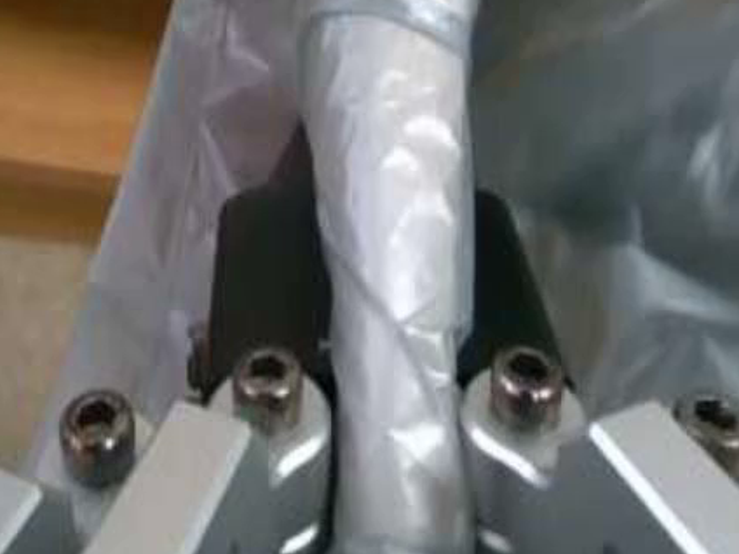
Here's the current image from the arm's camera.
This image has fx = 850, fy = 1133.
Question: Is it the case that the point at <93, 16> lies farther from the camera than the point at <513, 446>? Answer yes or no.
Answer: yes

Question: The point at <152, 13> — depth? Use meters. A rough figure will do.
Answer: 0.52 m

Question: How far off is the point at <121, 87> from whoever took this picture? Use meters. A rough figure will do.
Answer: 0.48 m

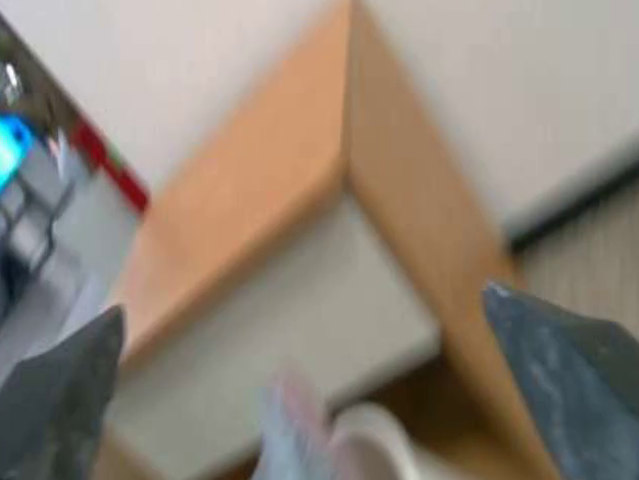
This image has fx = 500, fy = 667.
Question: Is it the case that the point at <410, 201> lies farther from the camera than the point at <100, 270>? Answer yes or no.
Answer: no

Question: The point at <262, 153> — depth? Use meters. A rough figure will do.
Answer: 0.49 m

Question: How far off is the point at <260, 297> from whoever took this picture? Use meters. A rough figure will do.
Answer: 0.43 m

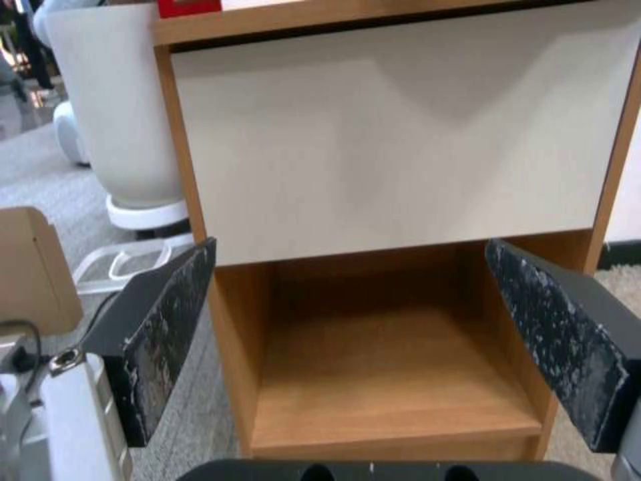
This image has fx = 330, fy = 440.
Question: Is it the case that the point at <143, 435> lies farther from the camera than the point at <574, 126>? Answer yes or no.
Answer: no

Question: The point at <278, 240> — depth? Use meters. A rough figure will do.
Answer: 0.30 m

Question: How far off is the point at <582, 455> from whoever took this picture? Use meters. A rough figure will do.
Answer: 0.44 m

